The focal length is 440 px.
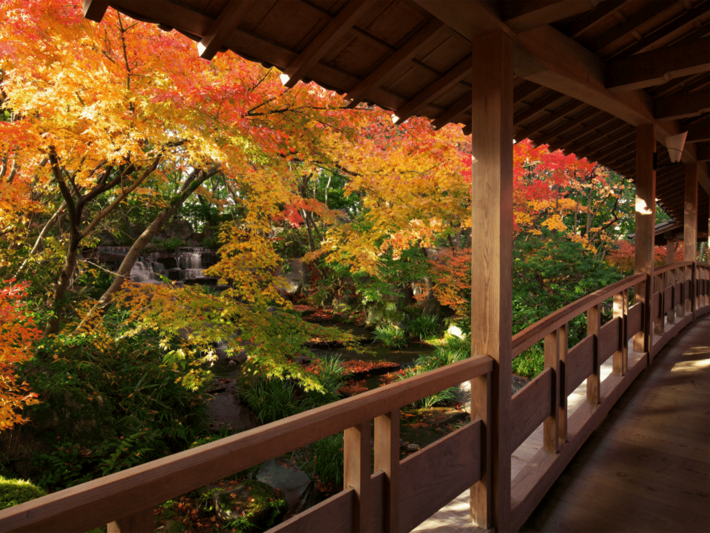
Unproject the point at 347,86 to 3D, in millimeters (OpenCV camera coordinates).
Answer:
(-40, -950, 2322)

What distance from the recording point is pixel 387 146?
24.7 ft

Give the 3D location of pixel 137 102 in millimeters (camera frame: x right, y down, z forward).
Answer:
(-2008, -1512, 4059)

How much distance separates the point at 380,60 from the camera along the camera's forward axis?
2.18 metres

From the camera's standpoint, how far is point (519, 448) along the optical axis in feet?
9.70

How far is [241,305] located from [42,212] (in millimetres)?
3174

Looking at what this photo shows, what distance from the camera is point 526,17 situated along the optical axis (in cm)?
186

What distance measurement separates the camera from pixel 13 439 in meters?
4.05

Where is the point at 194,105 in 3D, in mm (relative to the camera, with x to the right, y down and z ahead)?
(-1408, -1413, 3871)

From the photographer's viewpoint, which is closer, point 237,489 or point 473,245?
point 473,245

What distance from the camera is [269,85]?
438 centimetres

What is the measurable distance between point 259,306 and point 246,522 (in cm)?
291

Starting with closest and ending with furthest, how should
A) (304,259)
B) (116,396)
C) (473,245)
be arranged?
(473,245) → (116,396) → (304,259)

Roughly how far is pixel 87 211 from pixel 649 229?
8329 mm

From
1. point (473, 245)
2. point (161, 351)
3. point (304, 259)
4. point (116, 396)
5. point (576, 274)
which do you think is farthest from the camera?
point (304, 259)

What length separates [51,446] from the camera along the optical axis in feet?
13.6

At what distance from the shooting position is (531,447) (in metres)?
2.94

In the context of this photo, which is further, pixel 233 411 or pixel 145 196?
pixel 145 196

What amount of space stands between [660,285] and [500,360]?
411cm

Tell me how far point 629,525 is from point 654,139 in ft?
11.0

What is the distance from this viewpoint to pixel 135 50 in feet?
13.1

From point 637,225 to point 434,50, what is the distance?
3.42 m

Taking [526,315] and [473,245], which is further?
[526,315]
